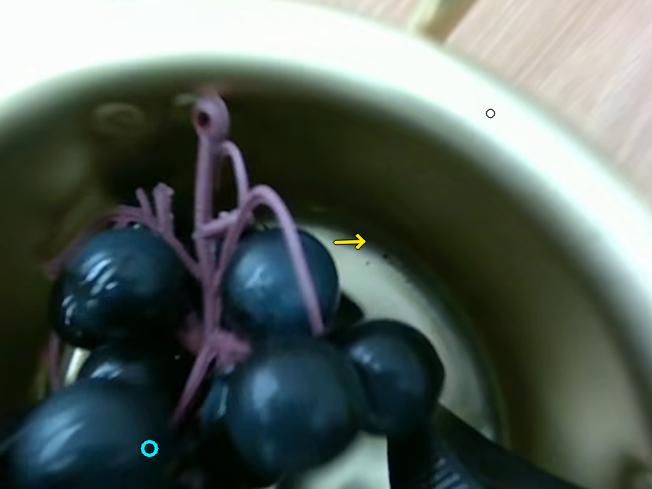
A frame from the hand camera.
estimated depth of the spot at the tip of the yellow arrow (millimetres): 138
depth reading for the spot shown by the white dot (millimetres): 74
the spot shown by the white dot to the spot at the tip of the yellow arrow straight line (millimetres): 68
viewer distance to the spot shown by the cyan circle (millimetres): 78
